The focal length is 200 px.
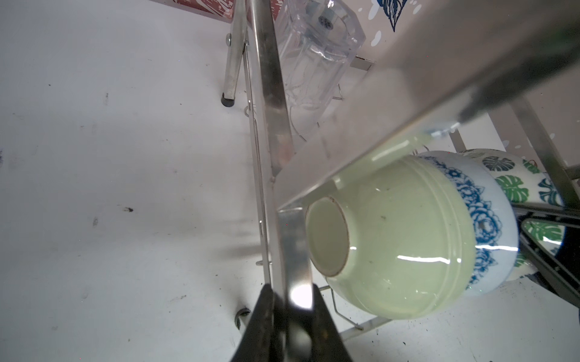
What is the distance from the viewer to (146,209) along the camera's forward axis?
18.9 centimetres

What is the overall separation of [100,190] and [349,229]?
0.698 ft

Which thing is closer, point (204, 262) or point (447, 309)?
point (204, 262)

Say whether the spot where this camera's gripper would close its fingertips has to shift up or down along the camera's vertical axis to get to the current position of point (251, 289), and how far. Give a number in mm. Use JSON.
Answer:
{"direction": "down", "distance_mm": 53}

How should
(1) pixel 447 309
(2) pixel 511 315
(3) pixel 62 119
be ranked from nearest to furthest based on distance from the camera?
(3) pixel 62 119 < (1) pixel 447 309 < (2) pixel 511 315

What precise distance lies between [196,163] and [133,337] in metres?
0.147

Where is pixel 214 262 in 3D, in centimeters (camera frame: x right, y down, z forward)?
(-7.2, 7.8, 19.7)

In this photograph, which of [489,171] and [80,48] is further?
[80,48]

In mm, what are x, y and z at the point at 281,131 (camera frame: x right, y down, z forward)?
(-3, -19, 93)

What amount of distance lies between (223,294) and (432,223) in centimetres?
17.9

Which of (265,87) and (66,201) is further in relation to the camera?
(66,201)

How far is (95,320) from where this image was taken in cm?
15.4

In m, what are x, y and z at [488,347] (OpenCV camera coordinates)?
(0.285, 0.229, 0.292)

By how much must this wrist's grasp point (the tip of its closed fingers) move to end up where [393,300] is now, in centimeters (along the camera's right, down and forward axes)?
(5.8, 1.3, 1.8)

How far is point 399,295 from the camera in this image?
0.111 metres

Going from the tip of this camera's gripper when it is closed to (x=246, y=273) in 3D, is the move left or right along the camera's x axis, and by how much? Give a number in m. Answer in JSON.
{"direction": "left", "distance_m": 0.042}

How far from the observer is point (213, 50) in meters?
0.277

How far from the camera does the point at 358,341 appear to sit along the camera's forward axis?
0.737 feet

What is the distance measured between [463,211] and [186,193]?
0.731 feet

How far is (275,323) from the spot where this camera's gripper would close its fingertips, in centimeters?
2.3

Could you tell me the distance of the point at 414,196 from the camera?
116mm

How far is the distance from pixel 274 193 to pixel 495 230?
0.145m

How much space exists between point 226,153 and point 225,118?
45mm

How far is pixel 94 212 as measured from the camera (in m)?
0.174

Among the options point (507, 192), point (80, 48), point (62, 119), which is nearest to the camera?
point (507, 192)

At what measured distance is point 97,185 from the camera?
0.595ft

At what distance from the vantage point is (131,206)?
0.186 metres
